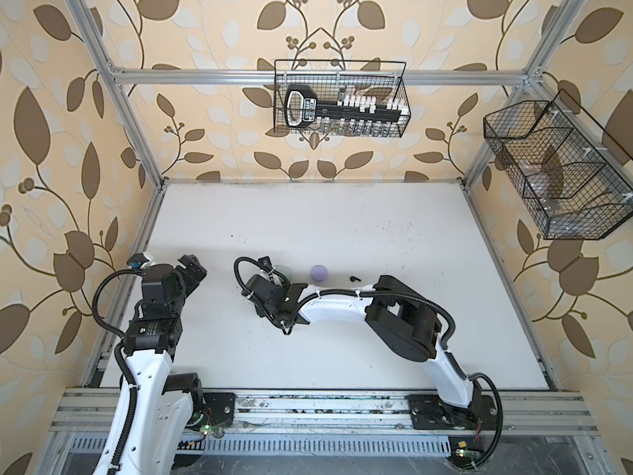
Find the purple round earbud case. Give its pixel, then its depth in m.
(318, 273), 0.973 m
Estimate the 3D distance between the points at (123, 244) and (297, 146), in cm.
65.9
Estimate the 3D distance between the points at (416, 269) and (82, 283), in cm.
93.9
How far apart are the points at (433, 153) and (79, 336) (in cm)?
121.6
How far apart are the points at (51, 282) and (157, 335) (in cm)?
38.3
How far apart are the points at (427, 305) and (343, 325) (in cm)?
16.9
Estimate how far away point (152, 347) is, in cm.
52.9
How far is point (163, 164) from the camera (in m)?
1.218
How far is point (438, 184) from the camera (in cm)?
122.0
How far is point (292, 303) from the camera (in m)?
0.681
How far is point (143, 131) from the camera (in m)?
1.102
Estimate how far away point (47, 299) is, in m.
0.724
